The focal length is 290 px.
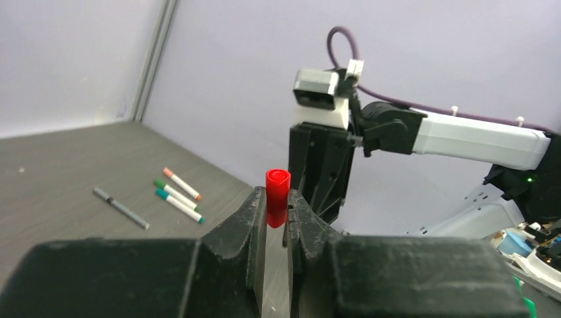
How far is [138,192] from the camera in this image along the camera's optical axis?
1.908ft

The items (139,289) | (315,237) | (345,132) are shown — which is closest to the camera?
(139,289)

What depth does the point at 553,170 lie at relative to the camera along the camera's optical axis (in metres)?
0.375

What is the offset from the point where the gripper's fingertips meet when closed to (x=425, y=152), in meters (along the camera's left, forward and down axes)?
(-0.199, 0.234, -0.029)

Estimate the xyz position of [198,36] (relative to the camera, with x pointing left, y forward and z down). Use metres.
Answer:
(0.227, 0.795, -0.346)

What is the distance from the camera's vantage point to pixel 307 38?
2.375 ft

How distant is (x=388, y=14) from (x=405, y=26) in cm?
4.8

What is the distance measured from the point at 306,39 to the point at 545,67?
528 millimetres

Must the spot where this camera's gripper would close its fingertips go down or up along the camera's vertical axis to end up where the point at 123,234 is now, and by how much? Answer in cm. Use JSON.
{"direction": "down", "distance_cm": 10.5}

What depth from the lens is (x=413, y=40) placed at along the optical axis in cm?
66.5

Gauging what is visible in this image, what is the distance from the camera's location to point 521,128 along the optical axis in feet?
1.252

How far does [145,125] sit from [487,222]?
34.22 inches

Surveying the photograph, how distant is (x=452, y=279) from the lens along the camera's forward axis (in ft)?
0.101

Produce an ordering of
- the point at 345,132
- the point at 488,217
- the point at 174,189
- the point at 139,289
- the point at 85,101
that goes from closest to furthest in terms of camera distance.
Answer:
the point at 139,289
the point at 345,132
the point at 488,217
the point at 174,189
the point at 85,101

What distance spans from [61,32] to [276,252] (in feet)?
2.077

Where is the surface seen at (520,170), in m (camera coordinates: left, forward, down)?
(-0.340, 0.399, 0.014)

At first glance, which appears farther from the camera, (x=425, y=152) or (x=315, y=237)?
(x=425, y=152)

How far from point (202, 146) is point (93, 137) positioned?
0.915 ft

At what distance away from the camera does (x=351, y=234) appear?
818mm

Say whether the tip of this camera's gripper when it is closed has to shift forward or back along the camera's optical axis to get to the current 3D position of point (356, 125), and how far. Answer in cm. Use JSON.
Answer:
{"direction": "forward", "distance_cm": 22.2}

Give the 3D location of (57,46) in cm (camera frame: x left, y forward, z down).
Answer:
(46.1, 58.4, -23.6)

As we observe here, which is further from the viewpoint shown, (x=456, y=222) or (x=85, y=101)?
(x=85, y=101)

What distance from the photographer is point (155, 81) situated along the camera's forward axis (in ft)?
2.822

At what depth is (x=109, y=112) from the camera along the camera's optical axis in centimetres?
79.9

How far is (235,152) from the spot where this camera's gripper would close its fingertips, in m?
0.702

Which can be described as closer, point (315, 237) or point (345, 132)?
point (315, 237)

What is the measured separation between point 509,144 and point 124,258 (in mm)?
476
